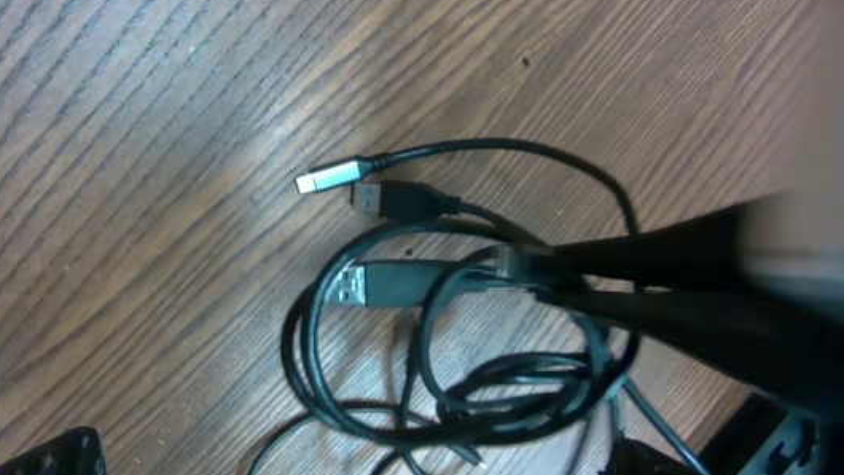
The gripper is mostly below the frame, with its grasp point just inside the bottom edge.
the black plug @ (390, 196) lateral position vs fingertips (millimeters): 13 to the right
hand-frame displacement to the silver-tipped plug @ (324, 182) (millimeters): 17 to the left; 8 up; 157 forward
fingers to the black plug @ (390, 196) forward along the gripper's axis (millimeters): 163
